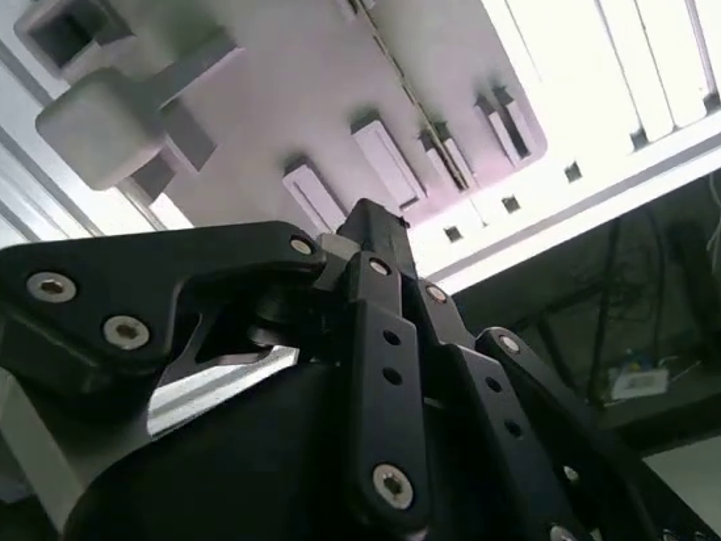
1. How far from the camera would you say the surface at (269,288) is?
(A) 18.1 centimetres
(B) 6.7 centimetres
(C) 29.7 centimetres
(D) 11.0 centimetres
(D)
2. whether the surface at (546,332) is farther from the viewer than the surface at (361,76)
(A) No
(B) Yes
(B)
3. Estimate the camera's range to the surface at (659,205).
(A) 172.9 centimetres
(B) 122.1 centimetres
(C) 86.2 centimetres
(B)
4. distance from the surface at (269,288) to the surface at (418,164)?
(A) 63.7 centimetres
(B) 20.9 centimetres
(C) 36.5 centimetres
(B)
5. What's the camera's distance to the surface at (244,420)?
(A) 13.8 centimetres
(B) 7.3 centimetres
(B)
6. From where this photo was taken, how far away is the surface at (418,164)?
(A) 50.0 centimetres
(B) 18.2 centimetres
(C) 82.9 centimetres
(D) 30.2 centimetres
(D)
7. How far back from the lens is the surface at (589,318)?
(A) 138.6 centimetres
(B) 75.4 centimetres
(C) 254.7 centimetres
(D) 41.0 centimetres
(A)
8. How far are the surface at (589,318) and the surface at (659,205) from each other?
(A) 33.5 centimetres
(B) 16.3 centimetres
(A)
